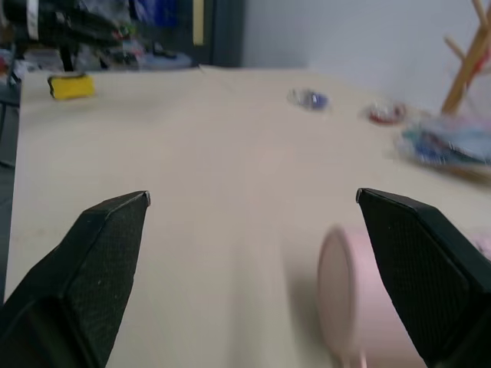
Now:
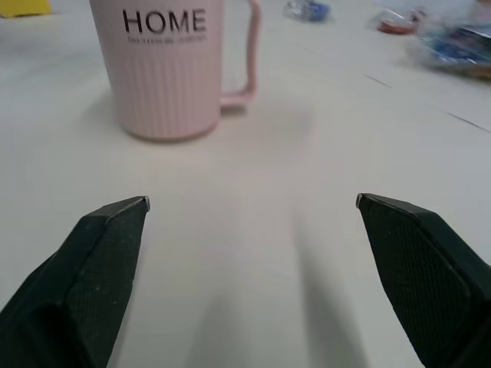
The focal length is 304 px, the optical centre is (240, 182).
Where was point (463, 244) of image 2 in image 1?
on the gripper
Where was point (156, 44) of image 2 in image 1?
moved
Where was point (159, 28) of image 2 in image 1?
moved
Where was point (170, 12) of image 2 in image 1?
moved
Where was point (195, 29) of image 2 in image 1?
moved
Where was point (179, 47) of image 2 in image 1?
moved
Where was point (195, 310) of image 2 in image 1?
out of view
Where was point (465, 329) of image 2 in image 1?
on the gripper
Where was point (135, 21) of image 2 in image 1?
moved
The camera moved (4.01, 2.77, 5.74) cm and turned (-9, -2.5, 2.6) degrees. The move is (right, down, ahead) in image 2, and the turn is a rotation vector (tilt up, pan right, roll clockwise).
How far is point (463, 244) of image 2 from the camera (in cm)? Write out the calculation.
Match in image 1: it moves with the camera, so can't triangulate
Estimated depth ~ 6.4 cm
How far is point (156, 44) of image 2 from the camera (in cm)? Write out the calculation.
Match in image 1: it moved, so can't triangulate
Estimated depth ~ 15.9 cm
